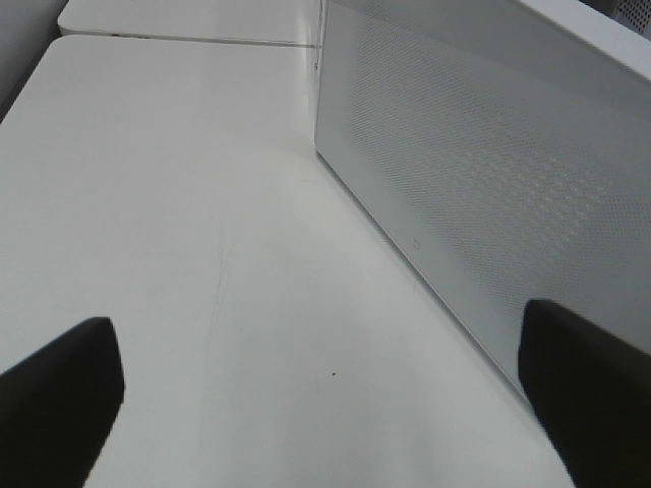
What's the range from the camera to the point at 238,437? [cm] About 32 cm from the camera.
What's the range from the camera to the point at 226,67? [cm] About 61 cm from the camera.
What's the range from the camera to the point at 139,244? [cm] About 42 cm from the camera.
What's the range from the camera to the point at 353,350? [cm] About 36 cm from the camera.
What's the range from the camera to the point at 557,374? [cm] About 11 cm from the camera.
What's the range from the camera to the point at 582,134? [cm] About 24 cm from the camera.
